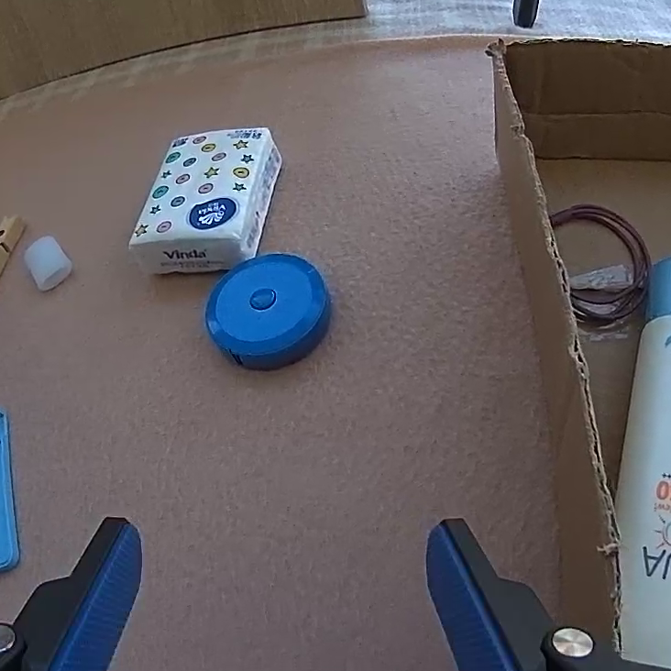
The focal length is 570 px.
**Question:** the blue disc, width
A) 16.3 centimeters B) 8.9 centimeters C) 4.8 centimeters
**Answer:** C

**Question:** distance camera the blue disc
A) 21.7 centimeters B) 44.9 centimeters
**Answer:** A

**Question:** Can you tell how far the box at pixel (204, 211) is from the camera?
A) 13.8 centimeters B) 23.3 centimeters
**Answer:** B

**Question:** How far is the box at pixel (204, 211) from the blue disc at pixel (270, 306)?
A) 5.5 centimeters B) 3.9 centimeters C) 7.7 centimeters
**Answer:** A

